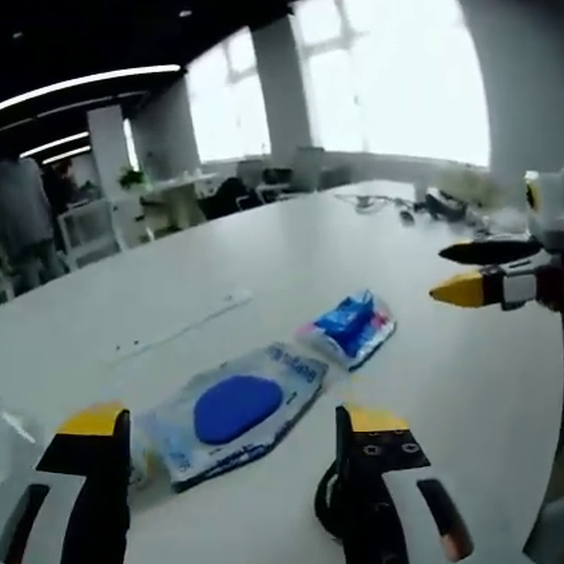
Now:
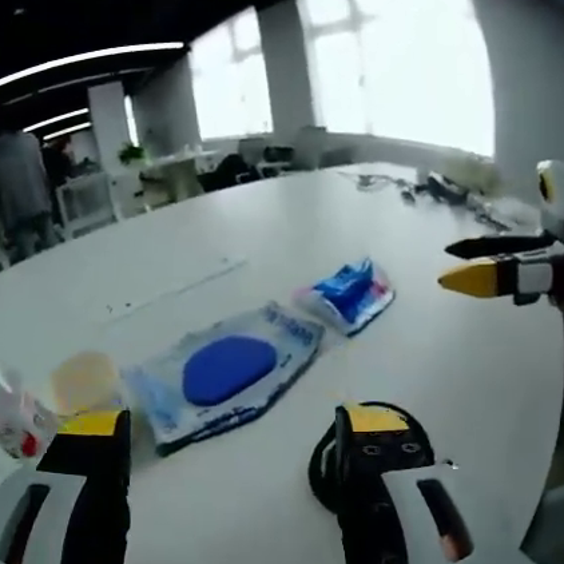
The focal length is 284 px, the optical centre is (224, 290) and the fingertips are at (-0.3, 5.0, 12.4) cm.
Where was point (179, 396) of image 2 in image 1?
[192, 436]
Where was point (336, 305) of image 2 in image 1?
[338, 341]
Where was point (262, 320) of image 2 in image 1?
[268, 358]
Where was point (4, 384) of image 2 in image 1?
[27, 436]
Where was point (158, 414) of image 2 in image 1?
[173, 456]
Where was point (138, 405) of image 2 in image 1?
[153, 447]
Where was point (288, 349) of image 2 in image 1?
[293, 387]
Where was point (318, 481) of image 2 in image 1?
[323, 511]
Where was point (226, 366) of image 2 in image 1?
[234, 405]
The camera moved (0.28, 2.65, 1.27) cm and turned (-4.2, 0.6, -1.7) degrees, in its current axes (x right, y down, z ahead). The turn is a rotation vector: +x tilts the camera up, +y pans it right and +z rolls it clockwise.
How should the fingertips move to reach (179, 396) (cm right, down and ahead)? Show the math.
Same point in image 1: (192, 436)
Lens distortion: too large to triangulate
Depth by eye ≈ 27.2 cm
Right of the camera ≈ -4.6 cm
Down from the camera ≈ 10.7 cm
Offset = (right, down, depth) - fingertips = (-4.6, 10.7, 27.2) - (-0.3, 5.0, 12.4) = (-4.3, 5.7, 14.8) cm
Between the fingers? no
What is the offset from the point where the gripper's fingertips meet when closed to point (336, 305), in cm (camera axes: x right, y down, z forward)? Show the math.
Same point in image 1: (338, 341)
Lens distortion: too large to triangulate
Depth by eye ≈ 34.0 cm
Right of the camera ≈ 14.1 cm
Down from the camera ≈ 1.8 cm
Offset = (right, down, depth) - fingertips = (14.1, 1.8, 34.0) - (-0.3, 5.0, 12.4) = (14.4, -3.2, 21.6) cm
Between the fingers? no
